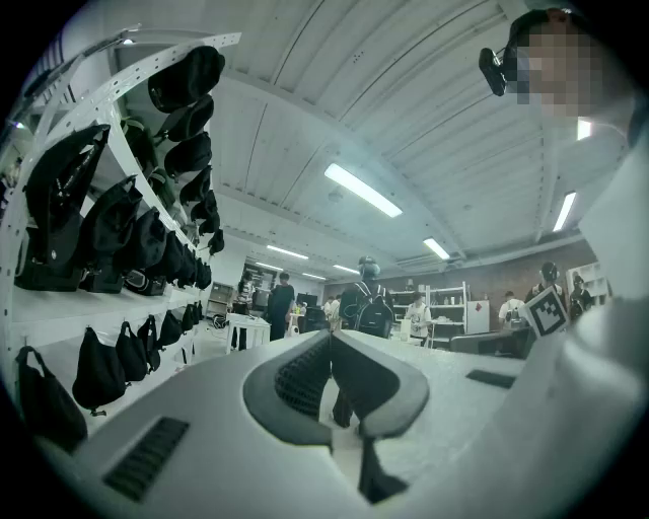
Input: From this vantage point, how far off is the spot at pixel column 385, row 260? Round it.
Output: approximately 426 cm
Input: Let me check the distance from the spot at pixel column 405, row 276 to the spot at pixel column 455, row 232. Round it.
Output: approximately 232 cm
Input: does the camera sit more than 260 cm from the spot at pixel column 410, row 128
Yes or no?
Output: no
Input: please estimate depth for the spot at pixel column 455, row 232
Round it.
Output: approximately 262 cm
